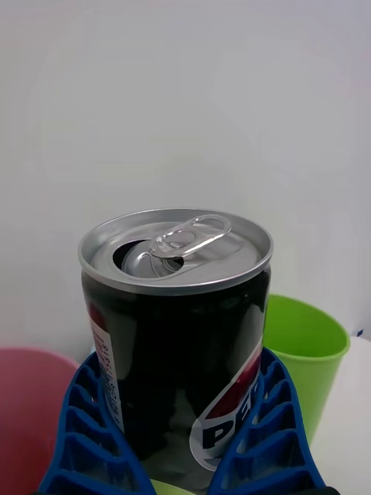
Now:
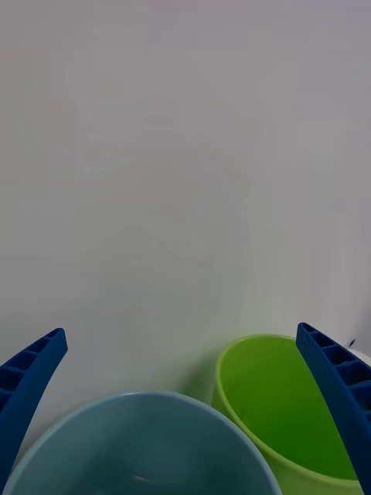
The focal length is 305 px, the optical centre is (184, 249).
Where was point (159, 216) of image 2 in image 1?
[182, 196]
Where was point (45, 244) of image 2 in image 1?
[119, 207]
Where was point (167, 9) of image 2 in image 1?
[185, 81]
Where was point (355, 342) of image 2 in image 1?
[363, 332]
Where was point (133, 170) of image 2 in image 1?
[166, 168]
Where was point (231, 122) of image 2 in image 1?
[226, 140]
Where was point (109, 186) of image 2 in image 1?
[153, 177]
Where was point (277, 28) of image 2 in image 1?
[255, 82]
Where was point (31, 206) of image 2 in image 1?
[114, 186]
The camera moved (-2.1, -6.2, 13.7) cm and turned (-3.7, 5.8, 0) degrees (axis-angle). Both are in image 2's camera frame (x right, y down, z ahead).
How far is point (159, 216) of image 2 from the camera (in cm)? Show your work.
In image 1: (182, 196)
Lens distortion: small
With the camera's turn undone = (182, 196) rotated by (3.7, -5.8, 0) degrees = (151, 175)
Disparity in y = 175 - 216 = -41 px
Pixels from centre = 175 - 249 = -74 px
Depth = (focal length * move down - pixels from centre * move ahead) / disparity = (305 * (-6.2) - (-74) * 13.7) / (-41) = (-1891 - (-1013.8)) / (-41) = -877.2 / (-41) = 21.4 cm
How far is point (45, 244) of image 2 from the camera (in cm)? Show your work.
In image 1: (119, 207)
Lens distortion: small
With the camera's turn undone = (119, 207) rotated by (3.7, -5.8, 0) degrees = (85, 185)
Disparity in y = 185 - 244 = -59 px
Pixels from centre = 185 - 249 = -64 px
Depth = (focal length * move down - pixels from centre * move ahead) / disparity = (305 * (-6.2) - (-64) * 13.7) / (-59) = (-1891 - (-876.8)) / (-59) = -1014.2 / (-59) = 17.2 cm
